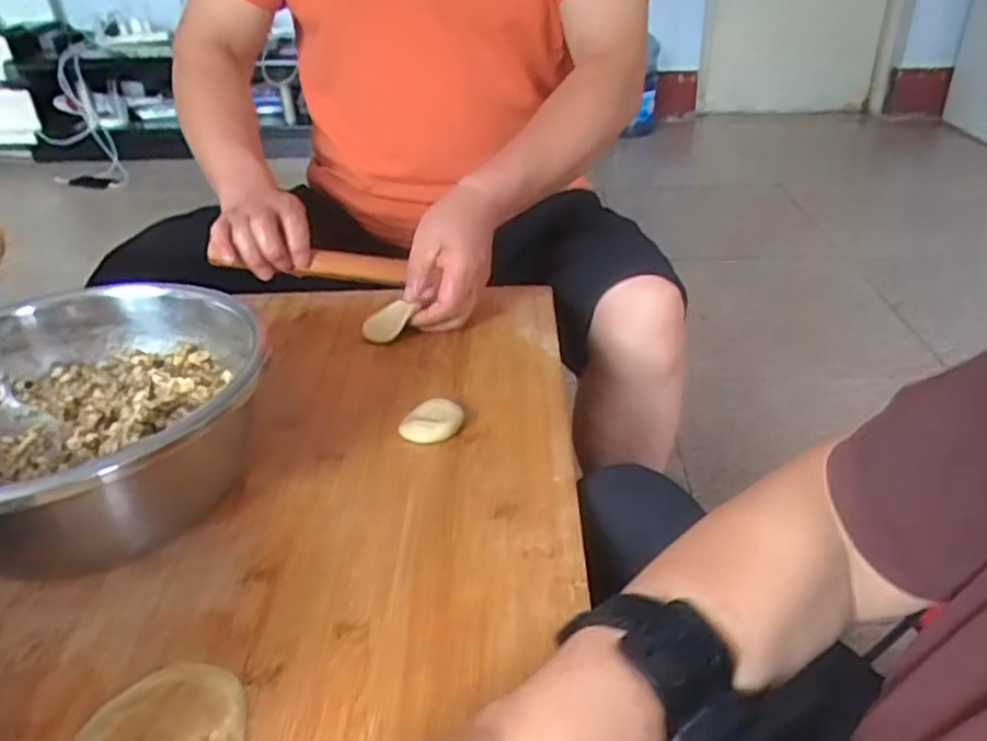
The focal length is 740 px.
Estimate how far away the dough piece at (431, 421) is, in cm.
57.6
